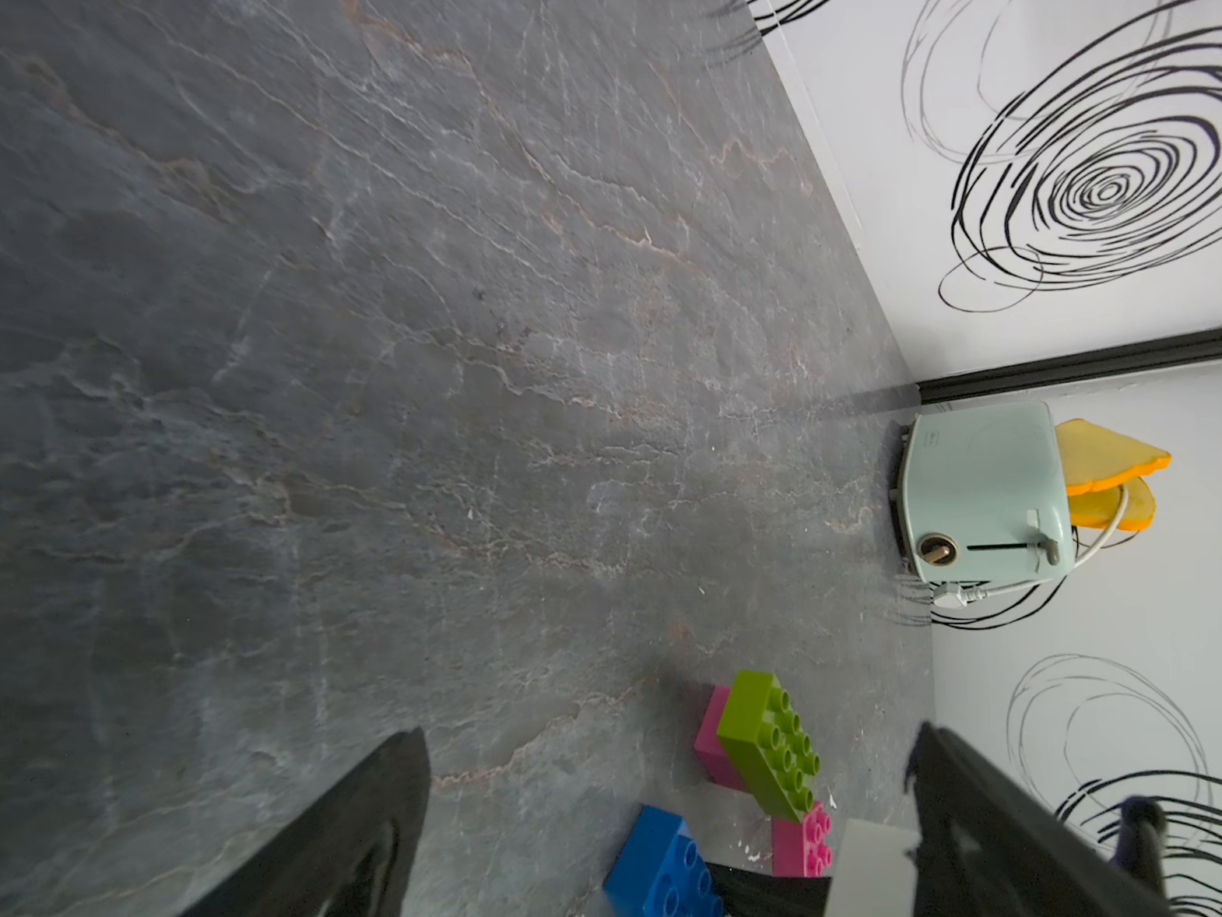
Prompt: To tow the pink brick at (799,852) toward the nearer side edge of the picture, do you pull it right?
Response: yes

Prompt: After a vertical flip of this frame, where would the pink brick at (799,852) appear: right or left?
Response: right

